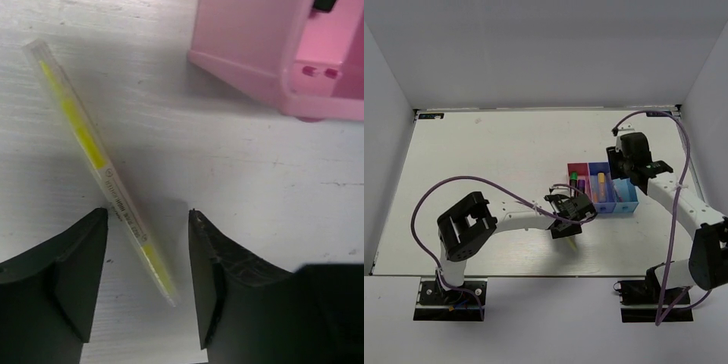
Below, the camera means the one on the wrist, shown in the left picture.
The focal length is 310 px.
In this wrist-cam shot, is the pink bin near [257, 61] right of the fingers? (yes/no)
yes

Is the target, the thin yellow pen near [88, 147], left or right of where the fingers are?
left

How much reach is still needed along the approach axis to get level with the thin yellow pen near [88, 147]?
around 0.5 inches

